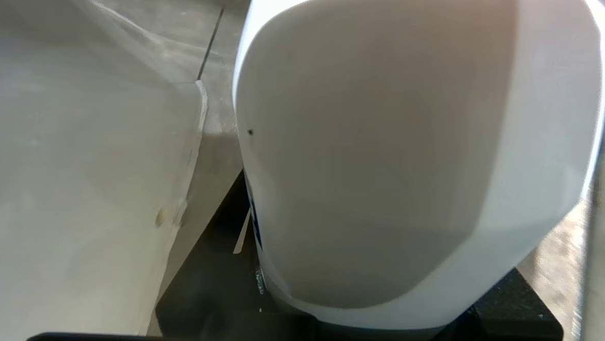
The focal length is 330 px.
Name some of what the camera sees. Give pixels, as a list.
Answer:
- white bottle (402, 145)

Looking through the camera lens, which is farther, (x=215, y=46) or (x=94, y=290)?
(x=215, y=46)

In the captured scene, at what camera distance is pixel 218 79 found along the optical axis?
342mm

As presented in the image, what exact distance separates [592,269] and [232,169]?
0.329 metres

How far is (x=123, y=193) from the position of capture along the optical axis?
0.291 metres

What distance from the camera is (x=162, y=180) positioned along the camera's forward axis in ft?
1.019

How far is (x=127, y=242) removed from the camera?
284mm

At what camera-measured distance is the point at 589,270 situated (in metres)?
0.258

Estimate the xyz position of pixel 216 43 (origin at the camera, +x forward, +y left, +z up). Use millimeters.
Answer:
(347, 89, 131)

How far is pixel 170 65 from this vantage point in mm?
337

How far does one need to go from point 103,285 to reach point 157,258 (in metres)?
0.045

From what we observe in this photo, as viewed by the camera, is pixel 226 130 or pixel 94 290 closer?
pixel 94 290

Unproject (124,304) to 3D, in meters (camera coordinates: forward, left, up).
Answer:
(0.272, 0.147, -0.110)

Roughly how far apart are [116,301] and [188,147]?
0.147m

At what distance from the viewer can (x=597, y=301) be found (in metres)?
0.259

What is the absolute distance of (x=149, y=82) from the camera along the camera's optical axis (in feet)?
1.075

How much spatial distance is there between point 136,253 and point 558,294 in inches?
13.74
